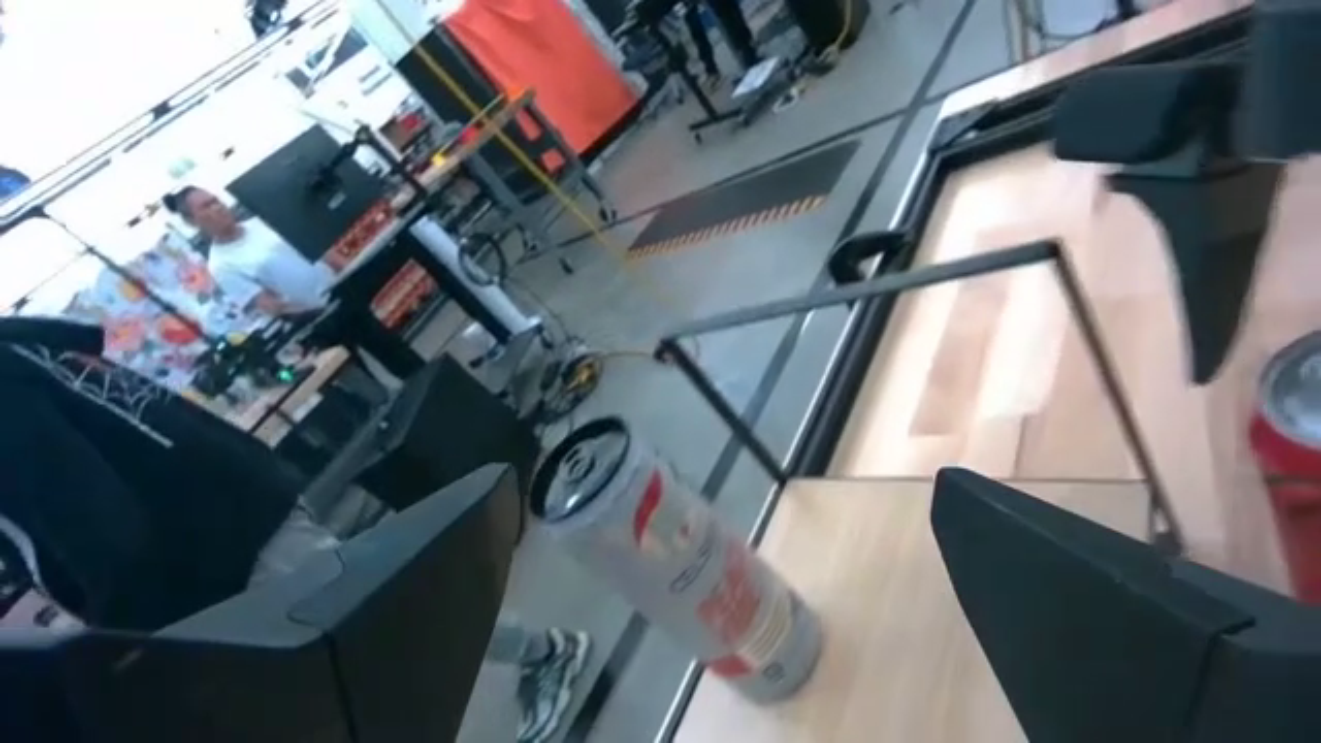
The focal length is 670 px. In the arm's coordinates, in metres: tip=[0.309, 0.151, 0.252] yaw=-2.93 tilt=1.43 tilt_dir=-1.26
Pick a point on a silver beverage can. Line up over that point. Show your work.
Silver beverage can: pixel (626, 517)
Spot straight below the gripper: below the image
Offset right in the image ≈ -0.080 m
Offset up in the image ≈ 0.110 m
Image right, in the arm's axes = (cos(yaw), sin(yaw)) = (cos(-2.93), sin(-2.93)) = (-0.978, -0.210)
Image up, in the arm's axes = (-sin(yaw), cos(yaw)) = (0.210, -0.978)
Move = offset right × image right + offset up × image up = -0.080 × (-0.978, -0.210) + 0.110 × (0.210, -0.978) = (0.101, -0.091) m
New position = tip + move = (0.309, 0.151) + (0.101, -0.091) = (0.410, 0.060) m
Length of the move = √(0.101² + (-0.091)²) = 0.136 m
Lined up before the move (within 0.02 m)? 0.136 ≥ 0.02, so no
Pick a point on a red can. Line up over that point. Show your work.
Red can: pixel (1286, 422)
Spot straight below the gripper: below the image
Offset right in the image ≈ 0.138 m
Offset up in the image ≈ 0.114 m
Image right, in the arm's axes = (cos(yaw), sin(yaw)) = (cos(-2.93), sin(-2.93)) = (-0.978, -0.210)
Image up, in the arm's axes = (-sin(yaw), cos(yaw)) = (0.210, -0.978)
Move = offset right × image right + offset up × image up = 0.138 × (-0.978, -0.210) + 0.114 × (0.210, -0.978) = (-0.111, -0.140) m
New position = tip + move = (0.309, 0.151) + (-0.111, -0.140) = (0.198, 0.011) m
Length of the move = √((-0.111)² + (-0.140)²) = 0.179 m
Lined up before the move (within 0.02 m)? 0.179 ≥ 0.02, so no
